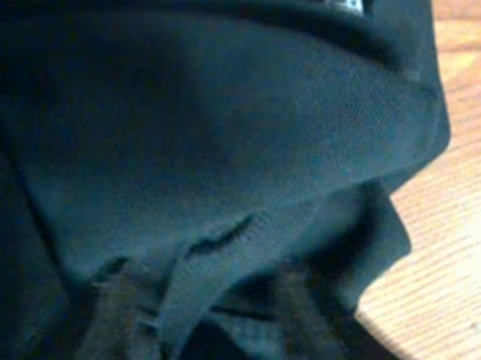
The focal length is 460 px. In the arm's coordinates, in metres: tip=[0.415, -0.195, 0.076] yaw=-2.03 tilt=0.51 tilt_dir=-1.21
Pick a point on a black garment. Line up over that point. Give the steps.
Black garment: at (93, 137)
Going straight down, the gripper lands at: (165, 234)
Offset right in the image: about -0.017 m
Offset up in the image: about 0.026 m
Image right, in the arm's axes = (cos(yaw), sin(yaw)) = (cos(-2.03), sin(-2.03)) = (-0.443, -0.896)
Image up, in the arm's axes = (-sin(yaw), cos(yaw)) = (0.896, -0.443)
Move = offset right * image right + offset up * image up = -0.017 * (-0.443, -0.896) + 0.026 * (0.896, -0.443) = (0.031, 0.004) m
New position = tip + move = (0.415, -0.195) + (0.031, 0.004) = (0.446, -0.191) m
Distance to move = sqrt(0.031^2 + 0.004^2) = 0.031 m
Lined up already (within 0.02 m)? 0.031 >= 0.02, so no
